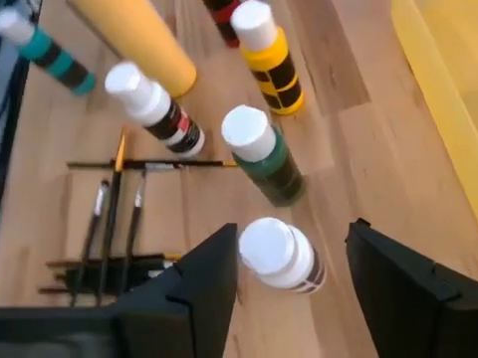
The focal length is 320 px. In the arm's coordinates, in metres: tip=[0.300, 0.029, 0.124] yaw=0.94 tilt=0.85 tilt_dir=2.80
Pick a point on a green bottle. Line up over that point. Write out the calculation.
Green bottle: at (263, 152)
Where the gripper would land: (342, 285)
Gap right in the picture ≈ -0.028 m
Gap up in the picture ≈ 0.061 m
Picture right, in the arm's axes = (cos(yaw), sin(yaw)) = (cos(0.94), sin(0.94)) = (0.590, 0.808)
Picture up, in the arm's axes = (-sin(yaw), cos(yaw)) = (-0.808, 0.590)
Move = gap right × picture right + gap up × picture up = -0.028 × (0.590, 0.808) + 0.061 × (-0.808, 0.590) = (-0.066, 0.013) m
Target = tip + move = (0.300, 0.029) + (-0.066, 0.013) = (0.234, 0.042) m
Distance to move = √((-0.066)² + 0.013²) = 0.067 m
Lined up already (within 0.02 m)? 0.067 ≥ 0.02, so no
